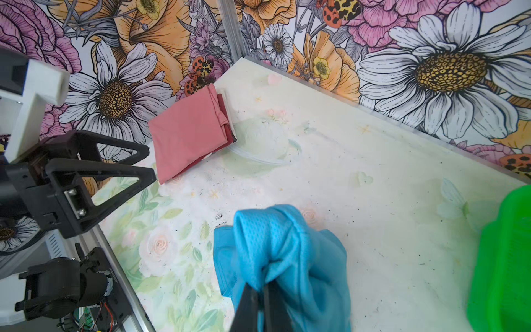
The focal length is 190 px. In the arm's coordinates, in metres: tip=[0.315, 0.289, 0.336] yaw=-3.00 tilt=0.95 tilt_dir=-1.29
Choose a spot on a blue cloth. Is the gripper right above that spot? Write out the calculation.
Blue cloth: at (270, 248)
Going straight down, the gripper lands at: (258, 281)
Error right in the image ≈ 0.008 m
Error up in the image ≈ 0.013 m
Image right, in the arm's axes = (cos(yaw), sin(yaw)) = (cos(-3.00), sin(-3.00)) = (-0.990, -0.141)
Image up, in the arm's axes = (-sin(yaw), cos(yaw)) = (0.141, -0.990)
Move = error right × image right + error up × image up = 0.008 × (-0.990, -0.141) + 0.013 × (0.141, -0.990) = (-0.006, -0.014) m
Goal = tip + move = (0.315, 0.289) + (-0.006, -0.014) = (0.309, 0.275) m
Length of the move = √((-0.006)² + (-0.014)²) = 0.015 m
Lined up (within 0.02 m)? 0.015 < 0.02, so yes
